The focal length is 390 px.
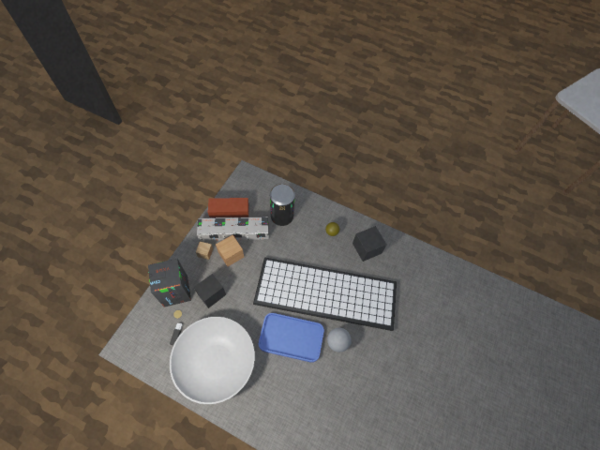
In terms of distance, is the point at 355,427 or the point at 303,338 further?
the point at 303,338

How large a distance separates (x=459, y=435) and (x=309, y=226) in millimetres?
622

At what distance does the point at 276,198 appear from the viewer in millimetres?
1020

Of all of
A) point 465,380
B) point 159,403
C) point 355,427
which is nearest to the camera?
point 355,427

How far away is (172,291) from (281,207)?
0.34 metres

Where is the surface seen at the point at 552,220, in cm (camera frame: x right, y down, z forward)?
(145.9, -2.4, 227.5)

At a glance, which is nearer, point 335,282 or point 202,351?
point 202,351

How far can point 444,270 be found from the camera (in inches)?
42.43

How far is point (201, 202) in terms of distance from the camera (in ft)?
7.31

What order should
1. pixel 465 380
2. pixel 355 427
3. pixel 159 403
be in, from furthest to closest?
pixel 159 403
pixel 465 380
pixel 355 427

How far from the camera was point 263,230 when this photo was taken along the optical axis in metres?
1.07

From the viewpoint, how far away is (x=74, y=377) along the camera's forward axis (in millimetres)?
1769

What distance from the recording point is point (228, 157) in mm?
2388

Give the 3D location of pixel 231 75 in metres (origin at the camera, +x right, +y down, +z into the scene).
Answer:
(-0.475, -1.032, 2.719)

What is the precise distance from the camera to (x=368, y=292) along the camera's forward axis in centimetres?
102.3

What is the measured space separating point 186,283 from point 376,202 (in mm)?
1517

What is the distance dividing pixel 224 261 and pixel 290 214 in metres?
0.22

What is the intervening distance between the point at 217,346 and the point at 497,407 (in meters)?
0.67

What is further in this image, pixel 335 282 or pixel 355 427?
pixel 335 282

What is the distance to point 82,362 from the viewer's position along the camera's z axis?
5.907ft

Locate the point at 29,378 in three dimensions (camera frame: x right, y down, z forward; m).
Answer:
(-1.207, 0.684, 1.759)

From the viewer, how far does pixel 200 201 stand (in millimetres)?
2232

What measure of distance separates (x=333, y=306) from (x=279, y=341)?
160 millimetres
